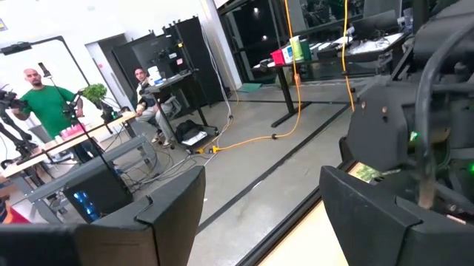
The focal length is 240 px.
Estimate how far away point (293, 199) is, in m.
1.972
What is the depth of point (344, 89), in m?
3.897
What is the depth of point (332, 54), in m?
2.358
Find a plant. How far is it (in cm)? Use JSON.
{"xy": [94, 92], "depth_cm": 257.5}
